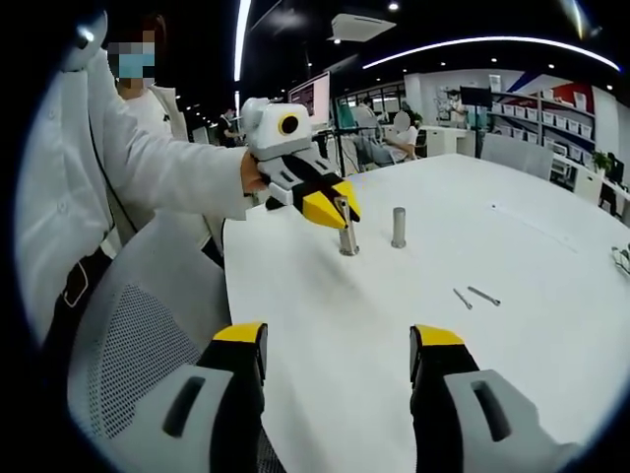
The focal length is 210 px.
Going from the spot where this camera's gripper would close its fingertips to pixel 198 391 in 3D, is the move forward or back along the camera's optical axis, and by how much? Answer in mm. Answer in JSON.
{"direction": "back", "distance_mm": 62}

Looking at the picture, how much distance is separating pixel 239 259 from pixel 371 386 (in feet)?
1.045

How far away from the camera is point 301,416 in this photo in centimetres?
13.5

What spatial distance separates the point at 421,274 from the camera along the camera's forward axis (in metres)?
0.267

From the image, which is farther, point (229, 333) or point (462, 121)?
point (462, 121)

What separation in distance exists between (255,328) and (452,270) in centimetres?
26.4

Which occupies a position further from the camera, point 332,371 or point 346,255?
point 346,255

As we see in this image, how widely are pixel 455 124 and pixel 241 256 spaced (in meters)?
5.291

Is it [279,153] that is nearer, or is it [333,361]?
[333,361]

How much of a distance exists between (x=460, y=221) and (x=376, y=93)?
5999mm

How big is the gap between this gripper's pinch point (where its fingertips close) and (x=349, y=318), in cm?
11.0

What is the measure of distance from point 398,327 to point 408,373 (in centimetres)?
5.7

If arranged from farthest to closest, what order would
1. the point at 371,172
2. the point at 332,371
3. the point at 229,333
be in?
the point at 371,172, the point at 332,371, the point at 229,333

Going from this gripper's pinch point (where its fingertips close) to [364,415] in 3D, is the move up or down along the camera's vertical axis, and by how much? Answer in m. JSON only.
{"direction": "down", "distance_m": 0.090}

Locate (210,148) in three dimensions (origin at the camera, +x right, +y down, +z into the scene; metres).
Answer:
(-0.175, -0.134, 0.256)

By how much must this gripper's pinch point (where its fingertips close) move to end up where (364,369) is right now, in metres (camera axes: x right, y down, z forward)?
(0.032, 0.064, 0.045)

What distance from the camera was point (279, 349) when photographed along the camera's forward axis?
20.4 centimetres

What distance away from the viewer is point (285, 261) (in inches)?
13.66

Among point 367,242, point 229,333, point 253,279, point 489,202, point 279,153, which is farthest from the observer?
point 489,202

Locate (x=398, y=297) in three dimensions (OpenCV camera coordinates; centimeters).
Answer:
(8.8, 7.3, 24.3)

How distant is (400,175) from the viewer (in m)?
0.662

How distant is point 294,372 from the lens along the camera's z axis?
0.177m

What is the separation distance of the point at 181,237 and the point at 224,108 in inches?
223.64

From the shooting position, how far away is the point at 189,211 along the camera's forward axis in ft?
0.938

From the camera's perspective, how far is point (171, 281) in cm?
23.3

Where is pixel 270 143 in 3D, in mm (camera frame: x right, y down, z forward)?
(-66, -110, 218)

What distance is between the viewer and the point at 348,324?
221 mm
